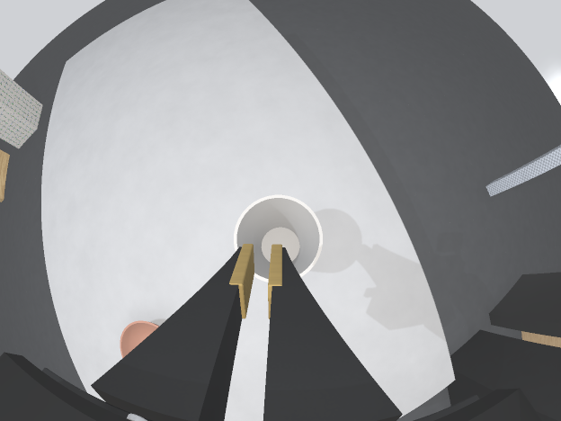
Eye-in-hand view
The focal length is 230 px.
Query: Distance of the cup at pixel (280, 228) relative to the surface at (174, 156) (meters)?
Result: 0.206 m
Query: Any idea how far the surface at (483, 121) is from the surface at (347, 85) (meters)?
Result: 1.006 m
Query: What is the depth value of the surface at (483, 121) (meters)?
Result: 1.051 m
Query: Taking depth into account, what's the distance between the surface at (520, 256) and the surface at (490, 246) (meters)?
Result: 0.357 m
